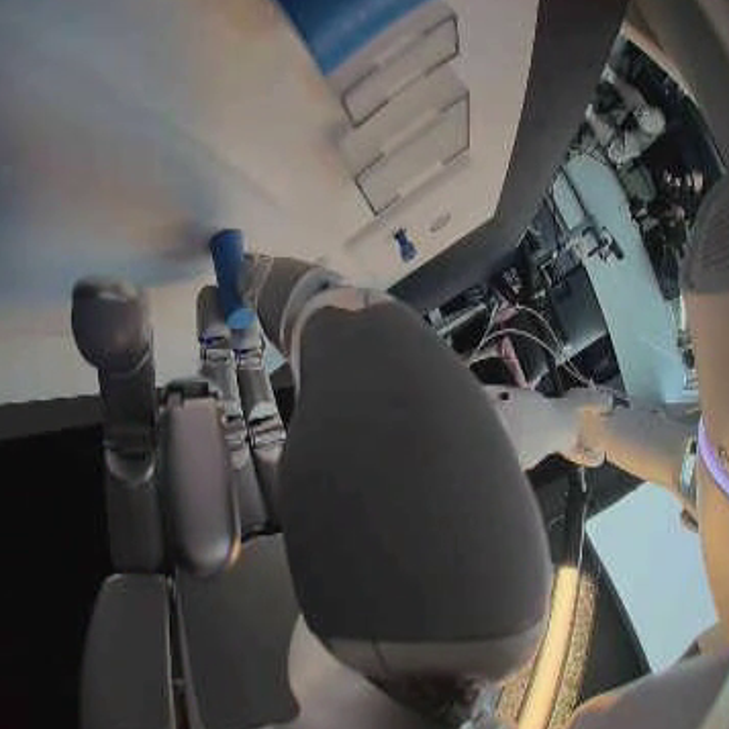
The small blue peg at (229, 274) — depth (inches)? 4.4 inches
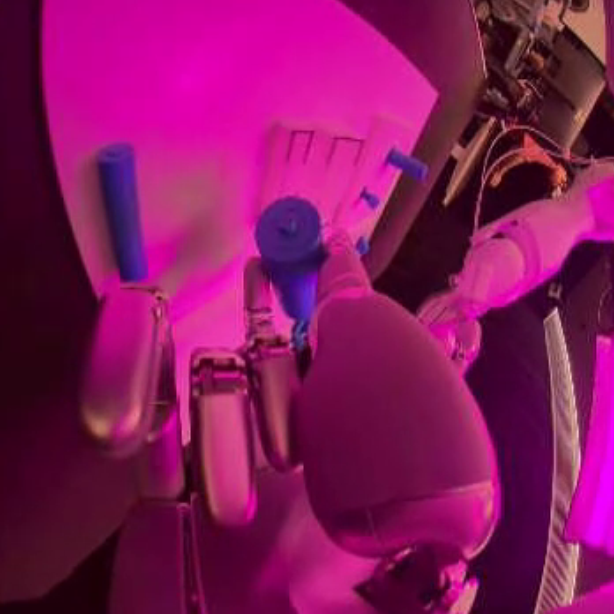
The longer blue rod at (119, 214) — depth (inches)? 2.9 inches
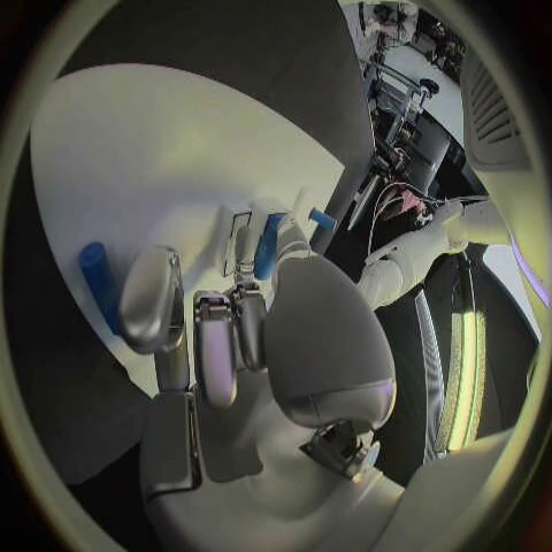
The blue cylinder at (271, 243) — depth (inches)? 5.7 inches
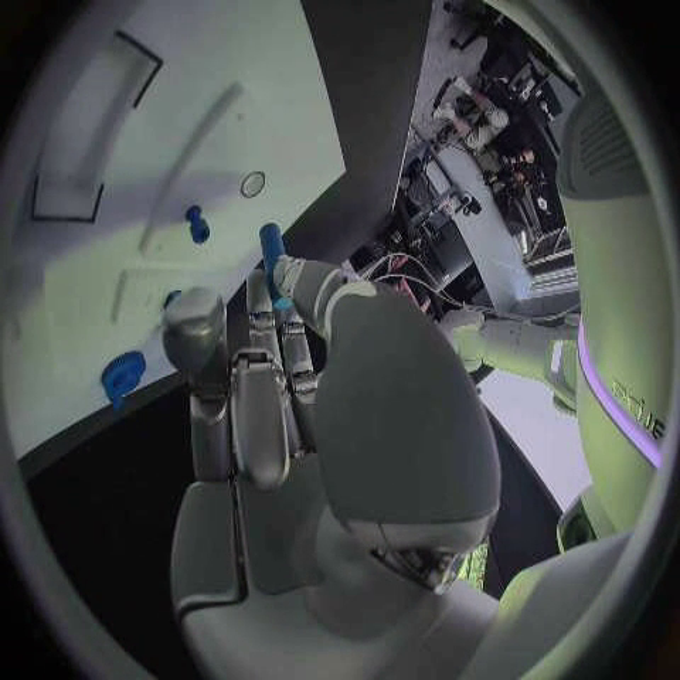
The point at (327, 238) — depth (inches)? 14.3 inches
